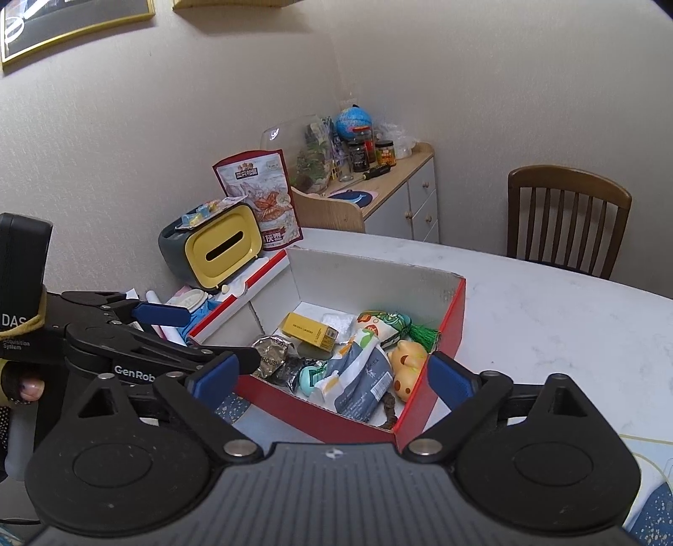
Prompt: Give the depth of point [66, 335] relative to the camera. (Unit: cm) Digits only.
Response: 12.0

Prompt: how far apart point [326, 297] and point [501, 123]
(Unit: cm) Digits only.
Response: 90.2

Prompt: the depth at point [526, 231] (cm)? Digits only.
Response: 95.6

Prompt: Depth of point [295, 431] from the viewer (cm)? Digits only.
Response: 34.6

